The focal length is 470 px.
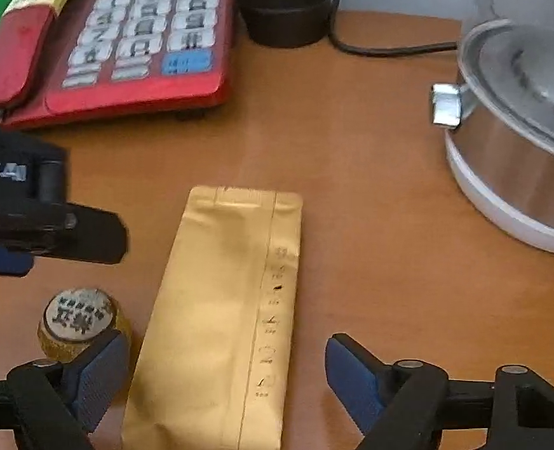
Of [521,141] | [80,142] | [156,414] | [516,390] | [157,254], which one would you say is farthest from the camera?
[80,142]

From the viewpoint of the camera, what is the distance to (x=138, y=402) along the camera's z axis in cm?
15.1

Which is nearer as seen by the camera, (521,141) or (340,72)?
(521,141)

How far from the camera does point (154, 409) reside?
0.490ft

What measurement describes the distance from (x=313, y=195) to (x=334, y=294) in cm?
5.8

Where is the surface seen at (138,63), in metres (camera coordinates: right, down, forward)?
(-0.081, -0.097, 0.268)

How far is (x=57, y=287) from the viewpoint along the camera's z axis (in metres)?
0.216

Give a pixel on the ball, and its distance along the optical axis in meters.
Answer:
[82,321], 0.166 meters

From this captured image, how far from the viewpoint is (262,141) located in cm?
27.3

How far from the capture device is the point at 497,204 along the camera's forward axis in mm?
209

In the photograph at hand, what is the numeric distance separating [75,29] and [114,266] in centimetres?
18.8

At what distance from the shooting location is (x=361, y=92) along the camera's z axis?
0.297m

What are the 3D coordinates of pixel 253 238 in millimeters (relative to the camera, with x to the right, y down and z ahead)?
(-10, 6, 204)

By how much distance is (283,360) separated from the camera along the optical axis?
163mm

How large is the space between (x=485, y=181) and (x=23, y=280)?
0.233 meters

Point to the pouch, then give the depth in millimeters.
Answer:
[225, 308], 178 millimeters

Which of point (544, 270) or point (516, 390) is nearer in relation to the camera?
point (516, 390)

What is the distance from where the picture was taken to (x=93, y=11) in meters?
0.310

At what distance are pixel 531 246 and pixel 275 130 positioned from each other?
0.514ft
